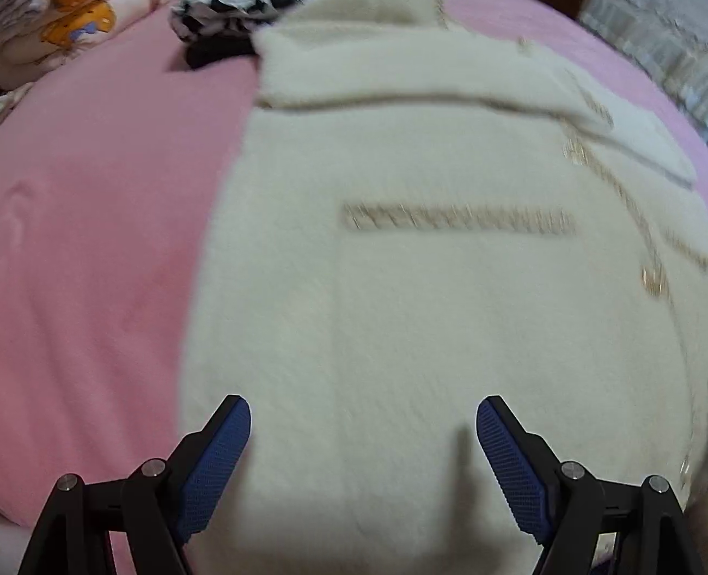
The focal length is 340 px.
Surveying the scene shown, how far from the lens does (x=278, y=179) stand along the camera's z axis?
17.0 centimetres

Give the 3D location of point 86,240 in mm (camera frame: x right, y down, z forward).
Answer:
(-167, -33, 159)

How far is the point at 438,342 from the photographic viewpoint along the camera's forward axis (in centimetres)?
12.7

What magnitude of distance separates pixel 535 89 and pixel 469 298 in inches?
10.81

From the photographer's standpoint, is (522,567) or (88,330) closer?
(522,567)

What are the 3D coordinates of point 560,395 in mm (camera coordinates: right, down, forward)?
(87, 44, 116)

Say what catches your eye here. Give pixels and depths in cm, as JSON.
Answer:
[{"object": "cream jacket", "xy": [415, 324], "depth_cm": 13.0}]

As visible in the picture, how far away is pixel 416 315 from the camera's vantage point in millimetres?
132

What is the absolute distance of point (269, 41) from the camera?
28.2cm

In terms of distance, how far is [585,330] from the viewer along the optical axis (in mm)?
130

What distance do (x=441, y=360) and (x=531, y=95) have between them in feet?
0.924

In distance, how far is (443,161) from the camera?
18.0cm

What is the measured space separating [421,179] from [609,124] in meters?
0.282

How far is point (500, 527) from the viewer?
95mm

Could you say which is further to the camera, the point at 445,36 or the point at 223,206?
the point at 445,36

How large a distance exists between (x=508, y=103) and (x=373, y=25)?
197 millimetres

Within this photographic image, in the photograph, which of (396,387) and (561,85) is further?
(561,85)

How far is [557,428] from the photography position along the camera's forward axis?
109 mm
